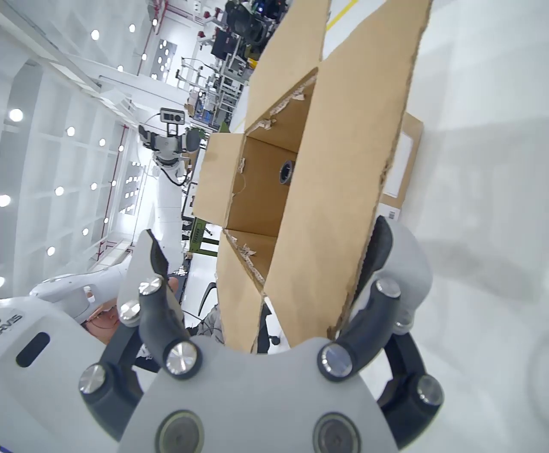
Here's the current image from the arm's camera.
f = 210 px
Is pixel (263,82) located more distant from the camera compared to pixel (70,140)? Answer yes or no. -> no
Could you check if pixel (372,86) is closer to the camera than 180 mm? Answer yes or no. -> yes
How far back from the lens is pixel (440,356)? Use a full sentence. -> Relative to the camera, pixel (440,356) sits at a depth of 183 mm.
